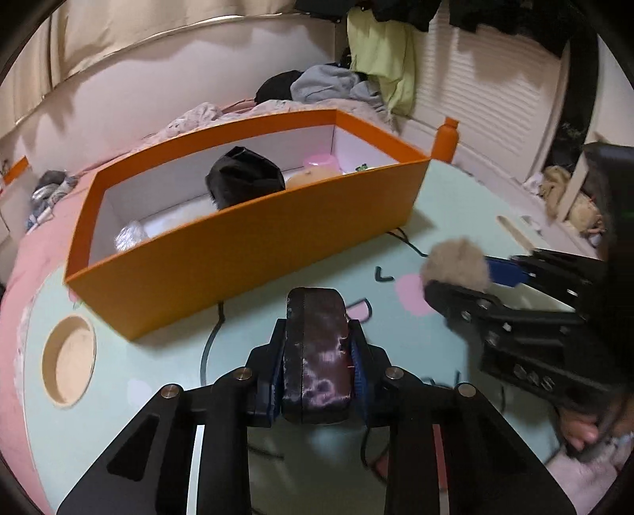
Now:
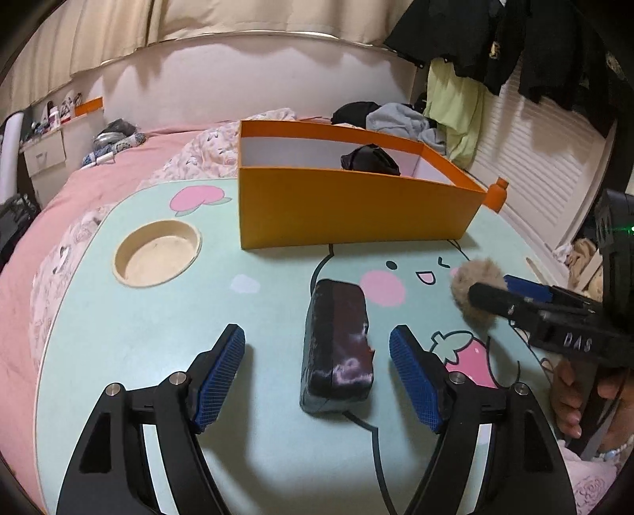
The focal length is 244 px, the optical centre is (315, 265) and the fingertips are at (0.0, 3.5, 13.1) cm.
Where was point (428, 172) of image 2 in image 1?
[351, 145]
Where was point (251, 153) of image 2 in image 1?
[112, 208]
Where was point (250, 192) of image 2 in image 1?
[93, 297]
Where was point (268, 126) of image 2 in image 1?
[123, 167]
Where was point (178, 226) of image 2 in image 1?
[77, 320]
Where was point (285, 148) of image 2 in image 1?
[151, 182]
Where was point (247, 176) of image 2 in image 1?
[81, 284]
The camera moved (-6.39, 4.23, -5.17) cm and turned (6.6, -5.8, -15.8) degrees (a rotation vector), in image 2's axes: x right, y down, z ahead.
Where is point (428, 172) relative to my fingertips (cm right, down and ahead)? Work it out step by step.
Match in image 1: (351, 145)
Lens distortion: too large to triangulate
Depth by eye ≈ 28.0 cm
Right of the camera ≈ 14.9 cm
Down from the camera ≈ -12.3 cm
Offset = (right, down, depth) - fingertips = (14.9, -12.3, 28.0) - (0.0, 3.5, 13.1) = (14.9, -15.8, 14.9) cm
Between the fingers? no
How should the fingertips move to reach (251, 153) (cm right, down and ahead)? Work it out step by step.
Match in image 1: (112, 208)
Lens distortion: too large to triangulate
Depth by eye ≈ 23.9 cm
Right of the camera ≈ -6.9 cm
Down from the camera ≈ -12.1 cm
Offset = (right, down, depth) - fingertips = (-6.9, -12.1, 23.9) - (0.0, 3.5, 13.1) = (-6.9, -15.6, 10.8) cm
Between the fingers? no
